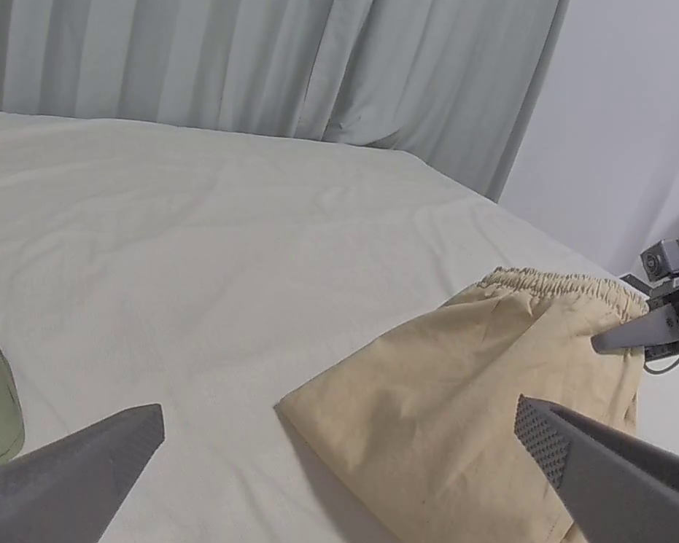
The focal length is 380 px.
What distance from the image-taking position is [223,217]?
24.95 inches

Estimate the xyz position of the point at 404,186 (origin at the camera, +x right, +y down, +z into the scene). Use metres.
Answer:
(0.200, -0.256, 1.126)

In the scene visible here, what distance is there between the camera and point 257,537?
246mm

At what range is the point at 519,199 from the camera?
208.9cm

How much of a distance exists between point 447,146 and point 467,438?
1.809 meters

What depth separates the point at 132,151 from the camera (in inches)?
30.61

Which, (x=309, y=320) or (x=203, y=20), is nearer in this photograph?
(x=309, y=320)

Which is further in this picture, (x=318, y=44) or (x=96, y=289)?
(x=318, y=44)

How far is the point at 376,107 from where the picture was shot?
4.684 ft

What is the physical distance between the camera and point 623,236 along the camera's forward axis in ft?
5.982

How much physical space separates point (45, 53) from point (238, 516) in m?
1.188

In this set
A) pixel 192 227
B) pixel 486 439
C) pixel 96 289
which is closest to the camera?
pixel 486 439

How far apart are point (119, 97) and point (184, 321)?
93.6 cm

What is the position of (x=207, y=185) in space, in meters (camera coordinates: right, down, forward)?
(-0.271, -0.173, 0.736)

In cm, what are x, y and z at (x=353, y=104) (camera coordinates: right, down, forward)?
(5.6, -64.7, 138.0)

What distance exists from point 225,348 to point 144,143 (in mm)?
707

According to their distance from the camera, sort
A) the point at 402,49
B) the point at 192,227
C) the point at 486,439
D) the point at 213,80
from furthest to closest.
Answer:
the point at 402,49, the point at 213,80, the point at 192,227, the point at 486,439

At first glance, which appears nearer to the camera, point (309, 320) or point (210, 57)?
point (309, 320)

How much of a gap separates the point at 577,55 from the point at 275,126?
5.589ft

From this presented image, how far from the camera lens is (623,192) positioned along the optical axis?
174.4 centimetres

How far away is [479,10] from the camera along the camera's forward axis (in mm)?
1372

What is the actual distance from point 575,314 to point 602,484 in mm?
227

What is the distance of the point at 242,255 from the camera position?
550mm
